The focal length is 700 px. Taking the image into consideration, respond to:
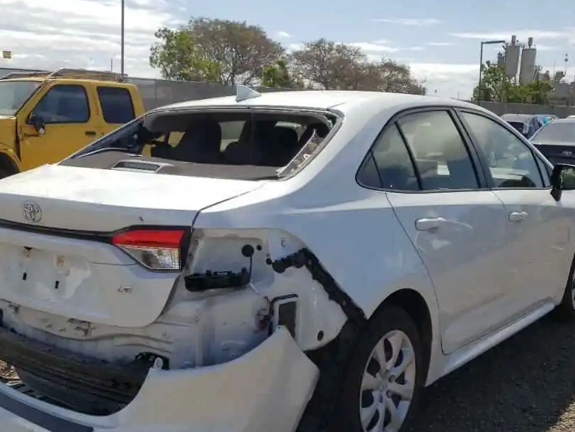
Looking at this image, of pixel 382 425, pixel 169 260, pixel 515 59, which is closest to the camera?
pixel 169 260

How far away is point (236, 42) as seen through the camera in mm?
52745

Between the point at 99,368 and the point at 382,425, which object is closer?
the point at 99,368

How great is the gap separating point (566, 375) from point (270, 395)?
8.62ft

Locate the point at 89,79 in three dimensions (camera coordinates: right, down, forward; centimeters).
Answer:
(-272, -186, 957)

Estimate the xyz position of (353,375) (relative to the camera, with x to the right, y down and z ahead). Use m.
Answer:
(0.27, 0.66, 2.88)

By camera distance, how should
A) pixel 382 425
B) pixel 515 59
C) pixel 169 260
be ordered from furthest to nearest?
pixel 515 59 → pixel 382 425 → pixel 169 260

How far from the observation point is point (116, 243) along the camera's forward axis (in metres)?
2.52

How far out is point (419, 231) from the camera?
3304 mm

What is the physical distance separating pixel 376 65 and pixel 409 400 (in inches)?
2241

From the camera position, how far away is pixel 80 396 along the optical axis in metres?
2.68

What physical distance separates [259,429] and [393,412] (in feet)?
3.16

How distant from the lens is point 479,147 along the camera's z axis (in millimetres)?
4184

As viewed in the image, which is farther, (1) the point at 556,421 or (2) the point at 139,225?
(1) the point at 556,421

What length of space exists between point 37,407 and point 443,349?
2009mm

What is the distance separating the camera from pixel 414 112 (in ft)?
12.3

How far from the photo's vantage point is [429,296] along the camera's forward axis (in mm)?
3333

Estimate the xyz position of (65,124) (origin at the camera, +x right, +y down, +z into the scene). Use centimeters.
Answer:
(-288, -119, 900)

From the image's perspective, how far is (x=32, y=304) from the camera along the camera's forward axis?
9.08 ft

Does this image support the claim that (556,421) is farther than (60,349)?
Yes

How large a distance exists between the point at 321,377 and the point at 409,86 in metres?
49.5

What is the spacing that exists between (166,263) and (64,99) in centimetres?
727

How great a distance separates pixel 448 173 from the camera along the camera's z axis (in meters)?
3.80
